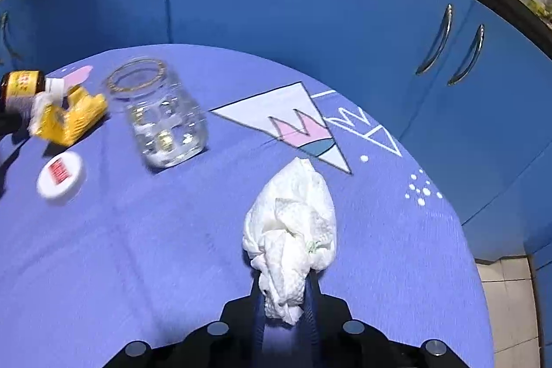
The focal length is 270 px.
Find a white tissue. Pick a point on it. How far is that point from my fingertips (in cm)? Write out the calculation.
Where the fingertips would meet: at (286, 282), depth ≈ 12.9 cm
White tissue: at (290, 222), depth ≈ 11.6 cm
Ahead = object depth − fingertip depth = 11.6 − 12.9 = -1.3 cm
Right of the fingertips ≈ 0.2 cm
Down from the fingertips ≈ -3.0 cm
Distance = √(ahead² + right² + down²) = √((-1.3)² + 0.2² + (-3.0)²) = 3.3 cm
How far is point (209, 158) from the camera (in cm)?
17.2
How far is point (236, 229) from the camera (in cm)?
14.9
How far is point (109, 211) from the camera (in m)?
0.140
